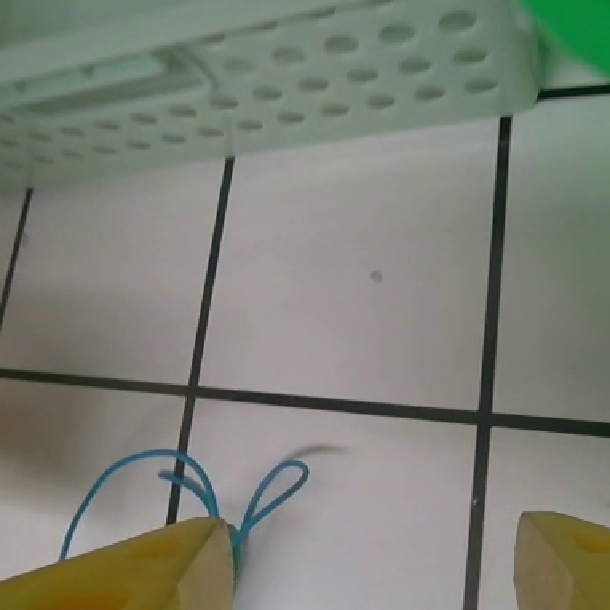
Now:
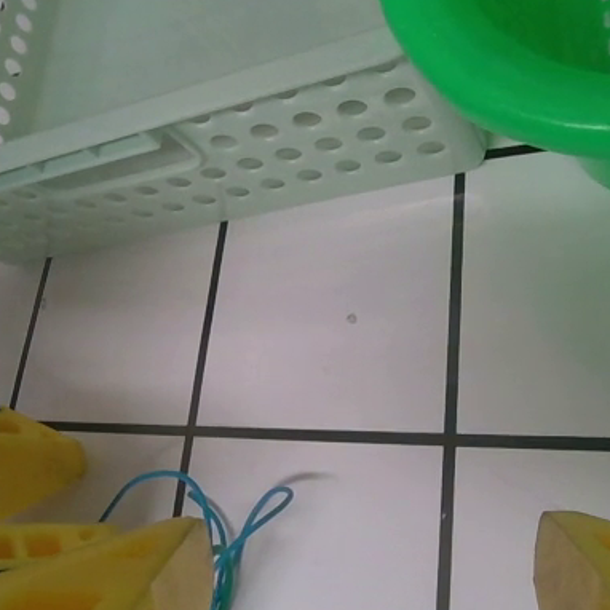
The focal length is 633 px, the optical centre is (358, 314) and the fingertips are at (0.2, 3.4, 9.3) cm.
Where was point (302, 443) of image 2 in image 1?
[318, 412]
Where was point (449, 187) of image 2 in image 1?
[493, 132]
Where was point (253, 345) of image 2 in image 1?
[261, 301]
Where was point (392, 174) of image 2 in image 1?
[429, 114]
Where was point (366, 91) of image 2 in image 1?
[417, 14]
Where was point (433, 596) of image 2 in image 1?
[460, 588]
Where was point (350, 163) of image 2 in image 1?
[384, 98]
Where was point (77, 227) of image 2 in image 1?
[62, 156]
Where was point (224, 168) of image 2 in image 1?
[237, 97]
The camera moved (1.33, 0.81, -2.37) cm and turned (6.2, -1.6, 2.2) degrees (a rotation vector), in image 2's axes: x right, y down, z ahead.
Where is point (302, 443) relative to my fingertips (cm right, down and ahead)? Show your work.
In image 1: (318, 412)
Lens distortion: small
With the camera's turn undone = (318, 412) rotated by (-6.2, 1.6, -2.2) degrees = (340, 485)
Disparity in y = 485 - 443 = 42 px
Pixels from centre = 485 - 314 = 171 px
Depth = (focal length * move down - pixels from centre * move ahead) / disparity = (633 * 0.81 - 171 * (-2.37)) / 42 = (512.73 - (-405.27)) / 42 = 918 / 42 = 21.9 cm
Right of the camera = (x - centre x) * depth / focal length = (302 - 358) * 21.9 / 633 = -1.9 cm
Down from the camera = (y - centre y) * depth / focal length = (443 - 314) * 21.9 / 633 = 4.5 cm
Offset = (right, down, depth) - fingertips = (-1.9, 4.5, 21.9) - (0.2, 3.4, 9.3) = (-2.1, 1.1, 12.6) cm
Between the fingers? no
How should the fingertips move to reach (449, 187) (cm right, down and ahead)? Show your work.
In image 1: (493, 132)
Lens distortion: small
With the camera's turn undone = (493, 132) rotated by (-6.2, 1.6, -2.2) degrees = (502, 198)
Disparity in x = 502 - 449 = 53 px
Pixels from centre = 502 - 358 = 144 px
Depth = (focal length * move right - pixels from centre * move ahead) / disparity = (633 * 1.33 - 144 * (-2.37)) / 53 = (841.89 - (-341.28)) / 53 = 1183.17 / 53 = 22.3 cm
Right of the camera = (x - centre x) * depth / focal length = (449 - 358) * 22.3 / 633 = 3.2 cm
Down from the camera = (y - centre y) * depth / focal length = (187 - 314) * 22.3 / 633 = -4.5 cm
Offset = (right, down, depth) - fingertips = (3.2, -4.5, 22.3) - (0.2, 3.4, 9.3) = (3.0, -7.9, 13.0) cm
Between the fingers? no
